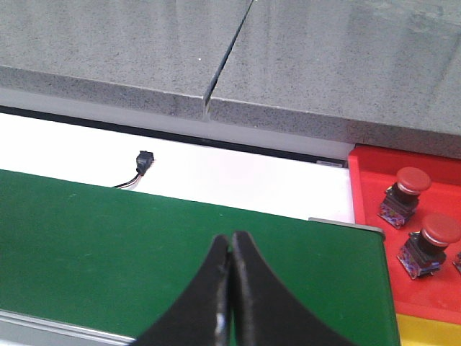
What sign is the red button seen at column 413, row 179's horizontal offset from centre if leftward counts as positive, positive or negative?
Negative
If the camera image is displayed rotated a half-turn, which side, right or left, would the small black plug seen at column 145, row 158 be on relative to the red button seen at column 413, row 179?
Right
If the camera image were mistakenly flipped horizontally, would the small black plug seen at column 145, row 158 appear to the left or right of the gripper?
Right
